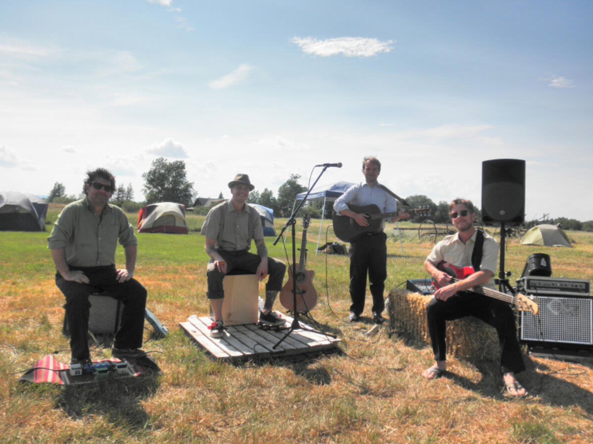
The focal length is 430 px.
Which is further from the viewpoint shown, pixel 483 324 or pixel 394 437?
pixel 483 324

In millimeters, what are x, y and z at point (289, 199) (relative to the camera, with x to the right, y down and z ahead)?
(-1169, -3853, 74368)

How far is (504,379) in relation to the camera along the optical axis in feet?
11.1

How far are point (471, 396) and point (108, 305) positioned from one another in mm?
3507

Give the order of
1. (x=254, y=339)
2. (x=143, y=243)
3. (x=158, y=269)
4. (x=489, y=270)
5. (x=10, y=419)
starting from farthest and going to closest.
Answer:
(x=143, y=243) → (x=158, y=269) → (x=254, y=339) → (x=489, y=270) → (x=10, y=419)

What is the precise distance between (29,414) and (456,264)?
349 cm

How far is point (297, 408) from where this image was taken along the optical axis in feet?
9.66

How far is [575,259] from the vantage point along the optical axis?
14.4 meters

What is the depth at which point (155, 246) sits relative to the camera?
49.9 ft

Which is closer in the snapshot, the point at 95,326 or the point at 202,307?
the point at 95,326

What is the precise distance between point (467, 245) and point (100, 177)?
11.1 ft

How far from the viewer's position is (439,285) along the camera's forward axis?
387cm

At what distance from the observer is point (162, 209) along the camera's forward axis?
2335 centimetres

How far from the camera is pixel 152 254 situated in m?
12.6

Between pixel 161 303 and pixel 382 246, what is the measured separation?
10.6ft

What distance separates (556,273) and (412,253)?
21.7ft

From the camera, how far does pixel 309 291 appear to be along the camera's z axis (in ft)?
17.5

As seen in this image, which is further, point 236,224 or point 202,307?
point 202,307

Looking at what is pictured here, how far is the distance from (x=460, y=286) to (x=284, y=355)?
1685 mm

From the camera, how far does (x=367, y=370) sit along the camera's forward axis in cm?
369

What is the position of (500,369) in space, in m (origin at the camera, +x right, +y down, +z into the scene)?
(1.69, 1.22, 3.54)

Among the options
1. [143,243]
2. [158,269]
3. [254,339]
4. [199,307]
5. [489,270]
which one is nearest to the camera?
[489,270]

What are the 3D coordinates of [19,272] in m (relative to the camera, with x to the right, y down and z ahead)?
(-5.43, 1.00, 8.39)
